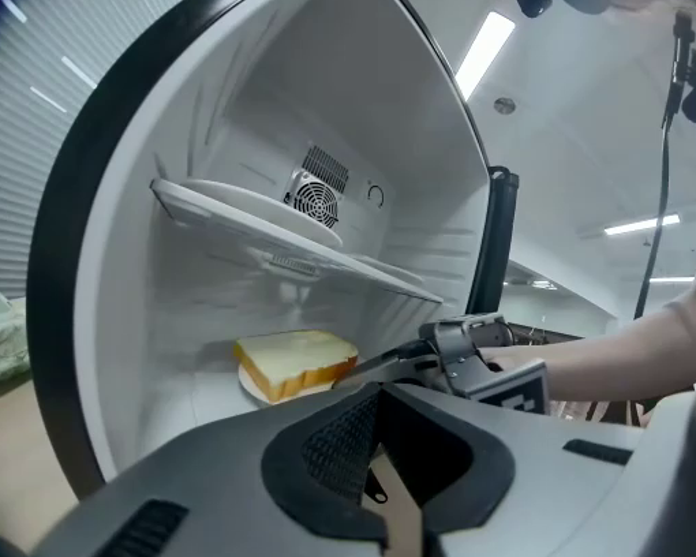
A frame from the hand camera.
camera depth of pixel (345, 231)	15 inches
sensor-to-pixel (375, 187) distance	16 inches
pixel (427, 232) range from camera	15 inches
pixel (298, 124) compared to pixel (426, 168), nearer	pixel (298, 124)
camera-nearest of pixel (251, 120) and pixel (550, 291)	pixel (251, 120)
